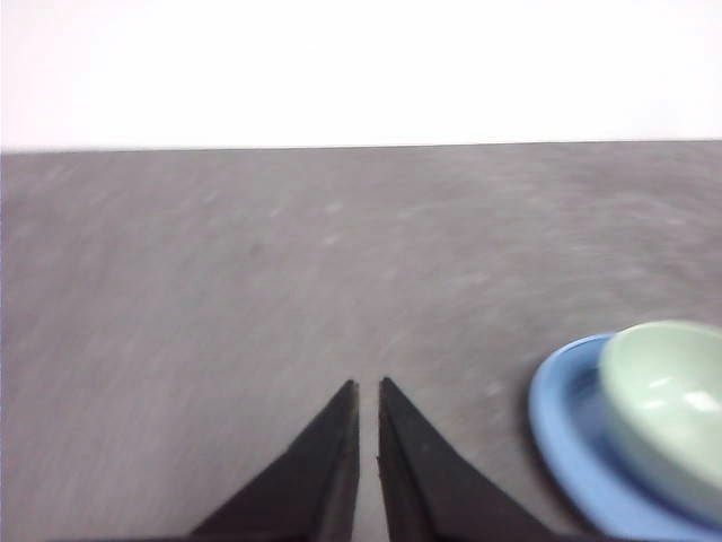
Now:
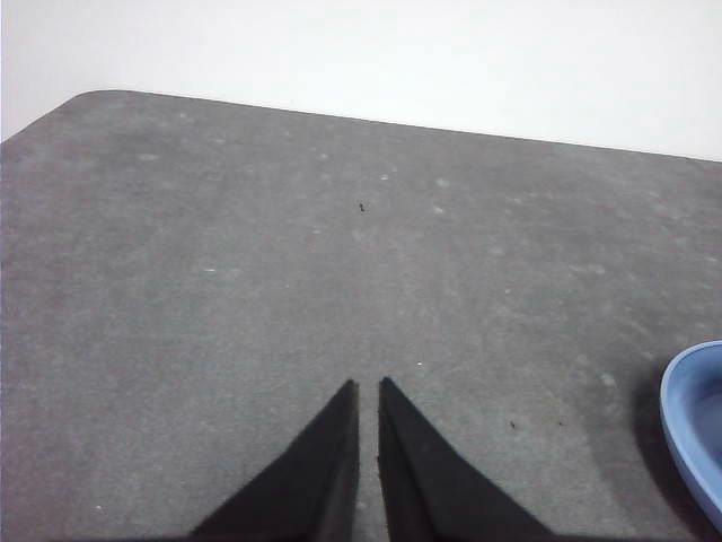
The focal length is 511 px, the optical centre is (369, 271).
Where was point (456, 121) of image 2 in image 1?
[339, 138]
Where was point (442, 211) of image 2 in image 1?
[335, 240]
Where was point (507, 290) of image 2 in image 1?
[400, 316]
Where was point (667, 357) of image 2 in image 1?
[540, 357]
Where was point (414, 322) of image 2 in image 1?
[317, 368]
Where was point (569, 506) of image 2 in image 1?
hidden
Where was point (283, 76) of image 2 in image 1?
[156, 116]
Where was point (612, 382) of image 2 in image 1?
[498, 391]
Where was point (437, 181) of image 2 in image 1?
[327, 207]
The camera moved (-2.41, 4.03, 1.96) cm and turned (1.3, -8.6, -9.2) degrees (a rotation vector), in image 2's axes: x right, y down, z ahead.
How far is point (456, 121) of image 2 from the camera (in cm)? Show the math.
Same point in image 1: (339, 138)
Lens distortion: small
Without the rotation = (339, 138) rotated by (-1.3, 8.6, 9.2) degrees = (436, 153)
Parallax in y = 153 - 121 = 32 px
Pixels from centre = 153 - 271 = -118 px
Depth = (focal length × move down - pixels from centre × move ahead) / parallax = (511 × 4.03 - (-118) × 1.96) / 32 = (2059.33 - (-231.28)) / 32 = 2290.61 / 32 = 71.6 cm
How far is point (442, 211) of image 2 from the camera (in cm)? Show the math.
Same point in image 1: (335, 240)
Lens distortion: small
Without the rotation = (335, 240) rotated by (-1.3, 8.6, 9.2) degrees = (416, 253)
Parallax in y = 253 - 211 = 42 px
Pixels from centre = 253 - 271 = -18 px
Depth = (focal length × move down - pixels from centre × move ahead) / parallax = (511 × 4.03 - (-18) × 1.96) / 42 = (2059.33 - (-35.28)) / 42 = 2094.61 / 42 = 49.9 cm
